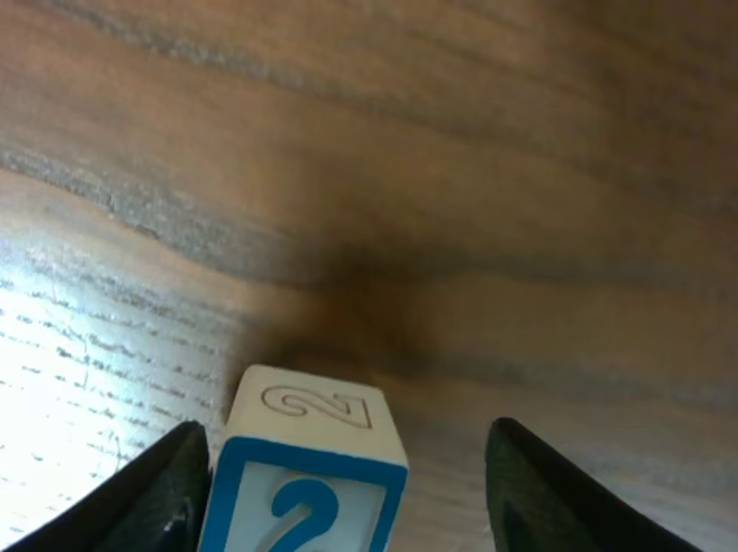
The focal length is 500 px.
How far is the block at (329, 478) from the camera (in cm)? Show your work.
True span ≈ 2.9 cm
Edge pixels: (219, 457), (402, 493)
Span in the image = sqrt((402 - 219)^2 + (493 - 457)^2) = 187 px
Distance from the camera = focal length * true span / span in the image = 500 * 2.9 / 187 = 7.8 cm
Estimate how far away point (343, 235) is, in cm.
10.1
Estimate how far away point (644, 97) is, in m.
0.099
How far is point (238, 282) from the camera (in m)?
0.100
